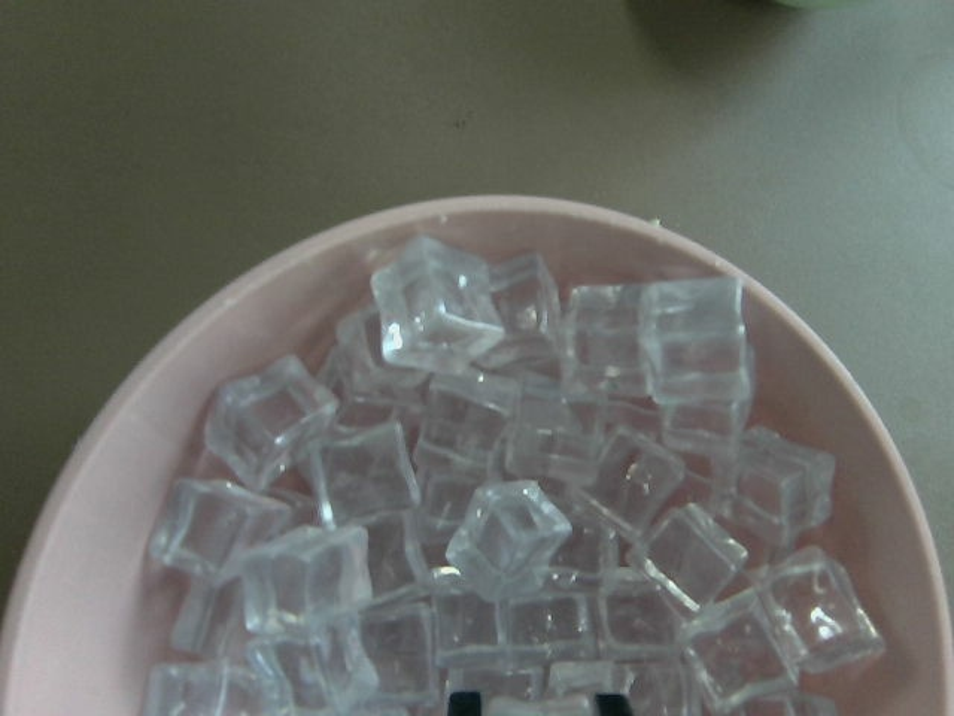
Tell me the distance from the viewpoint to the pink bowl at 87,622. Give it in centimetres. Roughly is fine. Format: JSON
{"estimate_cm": 15}
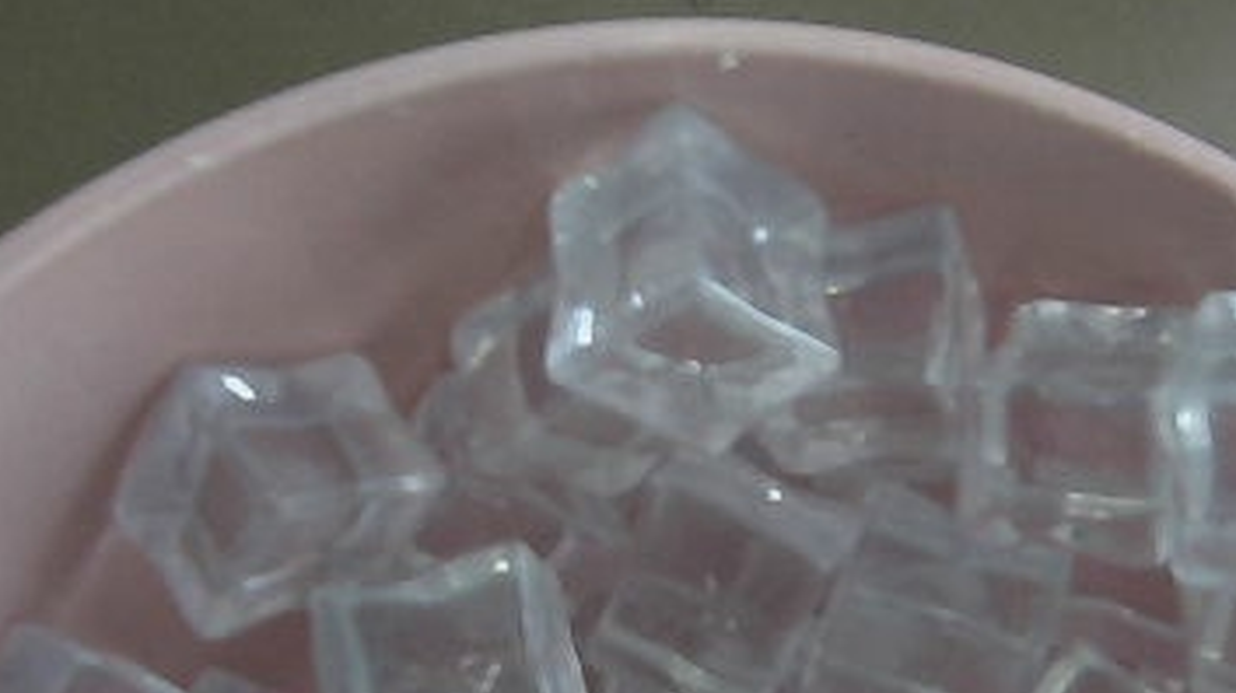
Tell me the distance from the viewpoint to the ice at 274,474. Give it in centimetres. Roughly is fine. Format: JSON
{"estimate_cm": 17}
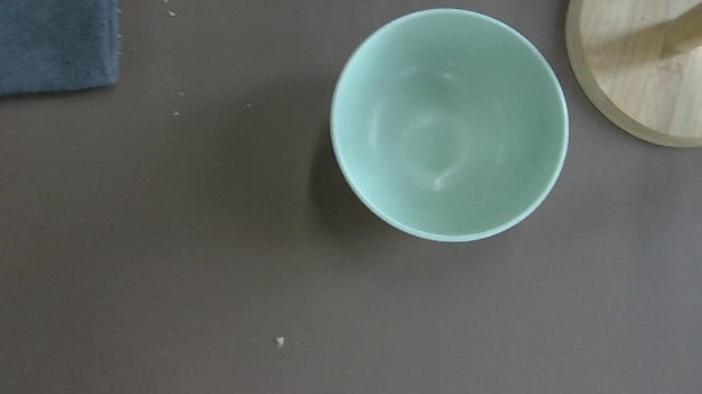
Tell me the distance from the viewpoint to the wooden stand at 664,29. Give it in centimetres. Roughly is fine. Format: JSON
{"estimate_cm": 41}
